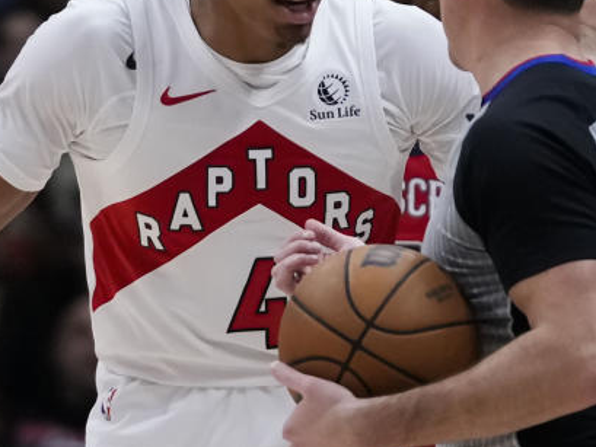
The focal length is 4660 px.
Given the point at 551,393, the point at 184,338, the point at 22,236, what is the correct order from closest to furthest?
the point at 551,393, the point at 184,338, the point at 22,236

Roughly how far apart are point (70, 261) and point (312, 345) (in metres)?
12.2

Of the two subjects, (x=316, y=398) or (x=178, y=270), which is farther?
(x=178, y=270)

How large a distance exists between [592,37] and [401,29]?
80 centimetres

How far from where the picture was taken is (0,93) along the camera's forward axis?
11.5 meters

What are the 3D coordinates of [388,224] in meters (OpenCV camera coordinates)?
(0.23, 0.00, 11.75)

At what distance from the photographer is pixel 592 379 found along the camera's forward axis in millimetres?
8761

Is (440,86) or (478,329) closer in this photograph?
(478,329)

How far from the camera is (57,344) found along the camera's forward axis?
20.9 metres

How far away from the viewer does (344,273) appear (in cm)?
970

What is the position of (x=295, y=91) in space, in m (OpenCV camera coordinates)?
(-0.01, -0.33, 11.56)

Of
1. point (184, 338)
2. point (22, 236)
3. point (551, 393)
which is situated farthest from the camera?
point (22, 236)

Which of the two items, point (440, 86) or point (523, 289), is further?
point (440, 86)

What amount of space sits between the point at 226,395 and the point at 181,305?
0.25 meters

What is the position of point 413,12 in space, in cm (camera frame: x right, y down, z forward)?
(30, -54, 1197)

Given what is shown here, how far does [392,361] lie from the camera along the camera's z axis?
9.41m

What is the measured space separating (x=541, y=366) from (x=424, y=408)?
39 centimetres

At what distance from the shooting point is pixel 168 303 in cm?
1143

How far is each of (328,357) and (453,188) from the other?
0.46 metres

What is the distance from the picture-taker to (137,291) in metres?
11.5

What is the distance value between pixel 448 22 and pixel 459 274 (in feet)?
2.09

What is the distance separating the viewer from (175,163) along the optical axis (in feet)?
37.4

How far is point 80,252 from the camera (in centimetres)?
2190
